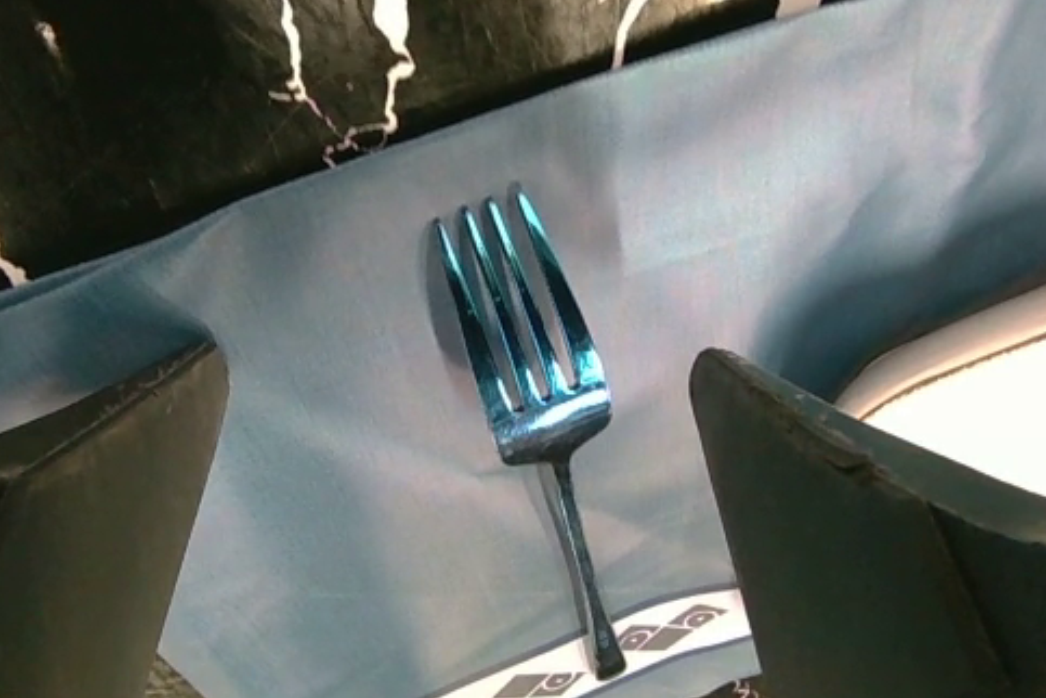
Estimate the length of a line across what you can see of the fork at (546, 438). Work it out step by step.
Actual size ≈ 2.3 cm
Opposite edges: (501, 454), (610, 416)
Apparent size = sqrt((610 - 501)^2 + (454 - 416)^2) = 115 px
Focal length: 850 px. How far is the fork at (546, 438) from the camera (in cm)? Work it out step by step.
Depth = focal length * actual size / apparent size = 850 * 2.3 / 115 = 17.0 cm
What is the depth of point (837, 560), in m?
0.093
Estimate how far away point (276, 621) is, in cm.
20.8
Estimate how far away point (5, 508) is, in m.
0.081
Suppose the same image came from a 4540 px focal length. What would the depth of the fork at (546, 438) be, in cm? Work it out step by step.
Depth = focal length * actual size / apparent size = 4540 * 2.3 / 115 = 90.8 cm
